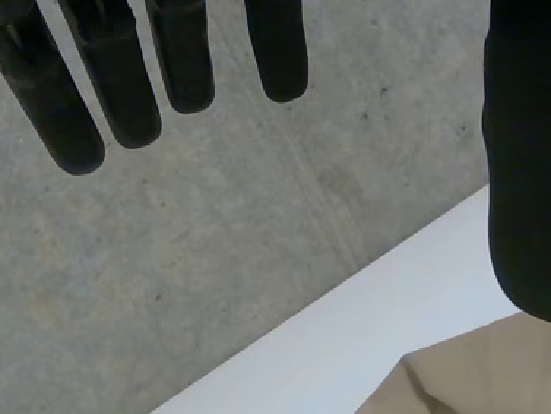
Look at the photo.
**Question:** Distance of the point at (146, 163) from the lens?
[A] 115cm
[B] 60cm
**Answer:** [B] 60cm

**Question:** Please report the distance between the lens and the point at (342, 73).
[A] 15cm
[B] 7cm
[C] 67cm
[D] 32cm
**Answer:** [C] 67cm

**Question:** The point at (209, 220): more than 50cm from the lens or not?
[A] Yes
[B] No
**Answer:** [A] Yes

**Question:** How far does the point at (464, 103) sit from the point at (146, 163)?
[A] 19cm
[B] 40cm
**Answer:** [B] 40cm

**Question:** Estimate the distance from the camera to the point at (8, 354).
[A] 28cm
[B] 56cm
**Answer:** [B] 56cm

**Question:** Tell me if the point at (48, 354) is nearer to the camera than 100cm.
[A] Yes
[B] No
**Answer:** [A] Yes

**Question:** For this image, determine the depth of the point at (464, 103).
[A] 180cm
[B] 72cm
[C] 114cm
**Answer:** [B] 72cm

